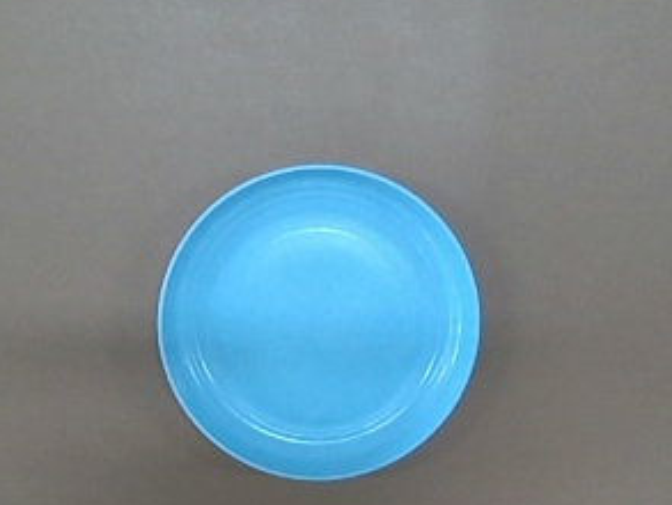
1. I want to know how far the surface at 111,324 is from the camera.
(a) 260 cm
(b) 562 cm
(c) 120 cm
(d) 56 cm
(d) 56 cm
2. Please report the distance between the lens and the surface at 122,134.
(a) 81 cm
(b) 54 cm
(b) 54 cm
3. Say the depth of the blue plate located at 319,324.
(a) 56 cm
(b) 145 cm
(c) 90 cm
(a) 56 cm
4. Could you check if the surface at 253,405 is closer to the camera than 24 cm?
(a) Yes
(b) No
(b) No
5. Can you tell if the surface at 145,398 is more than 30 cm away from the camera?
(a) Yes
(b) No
(a) Yes
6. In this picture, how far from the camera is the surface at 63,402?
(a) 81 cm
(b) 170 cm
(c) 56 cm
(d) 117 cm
(c) 56 cm
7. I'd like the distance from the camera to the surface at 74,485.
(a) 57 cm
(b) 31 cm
(a) 57 cm
